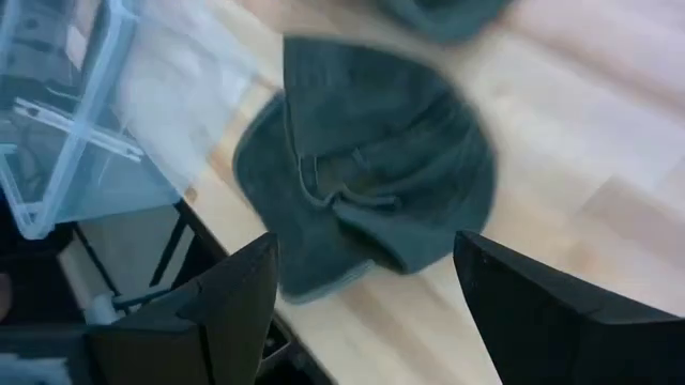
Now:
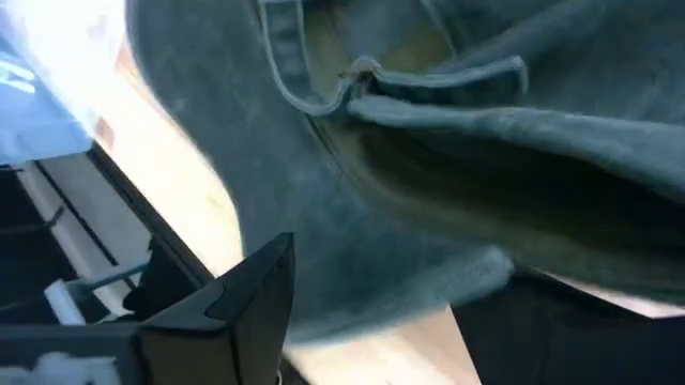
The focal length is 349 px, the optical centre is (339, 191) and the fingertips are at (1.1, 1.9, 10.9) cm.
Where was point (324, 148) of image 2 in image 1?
[321, 221]
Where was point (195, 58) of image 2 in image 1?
[263, 169]
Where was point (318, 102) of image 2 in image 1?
[320, 199]
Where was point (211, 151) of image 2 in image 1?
[263, 214]
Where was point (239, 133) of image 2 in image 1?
[279, 205]
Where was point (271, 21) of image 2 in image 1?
[302, 163]
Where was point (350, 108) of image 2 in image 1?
[333, 206]
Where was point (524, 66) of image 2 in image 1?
[400, 199]
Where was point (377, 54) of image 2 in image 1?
[351, 181]
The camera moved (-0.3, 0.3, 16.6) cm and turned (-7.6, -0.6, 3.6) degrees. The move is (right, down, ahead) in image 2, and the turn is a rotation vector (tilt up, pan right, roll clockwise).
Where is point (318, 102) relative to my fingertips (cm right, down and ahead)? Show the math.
In image 1: (320, 199)
Lens distortion: small
With the camera's turn undone = (320, 199) rotated by (7.6, 0.6, -3.6) degrees = (323, 154)
Parallax in y = 154 - 102 = 52 px
Pixels from centre = 154 - 191 = -37 px
Depth = (focal length · move down - pixels from centre · move ahead) / parallax = (349 · 0.3 - (-37) · 16.6) / 52 = (104.7 - (-614.2)) / 52 = 718.9 / 52 = 13.8 cm
Right of the camera = (x - centre x) · depth / focal length = (318 - 339) · 13.8 / 349 = -0.8 cm
Down from the camera = (y - centre y) · depth / focal length = (102 - 191) · 13.8 / 349 = -3.5 cm
From the fingertips = (right, down, depth) - fingertips = (-0.8, -3.5, 13.8) - (1.1, 1.9, 10.9) = (-1.9, -5.4, 2.9) cm
Is that point where the fingertips would close? no
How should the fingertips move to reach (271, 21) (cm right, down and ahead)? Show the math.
In image 1: (302, 163)
Lens distortion: small
With the camera's turn undone = (302, 163) rotated by (7.6, 0.6, -3.6) degrees = (302, 118)
Parallax in y = 118 - 21 = 97 px
Pixels from centre = 118 - 191 = -73 px
Depth = (focal length · move down - pixels from centre · move ahead) / parallax = (349 · 0.3 - (-73) · 16.6) / 97 = (104.7 - (-1211.8)) / 97 = 1316.5 / 97 = 13.6 cm
Right of the camera = (x - centre x) · depth / focal length = (271 - 339) · 13.6 / 349 = -2.6 cm
Down from the camera = (y - centre y) · depth / focal length = (21 - 191) · 13.6 / 349 = -6.6 cm
From the fingertips = (right, down, depth) - fingertips = (-2.6, -6.6, 13.6) - (1.1, 1.9, 10.9) = (-3.7, -8.5, 2.7) cm
Is that point where the fingertips would close? no
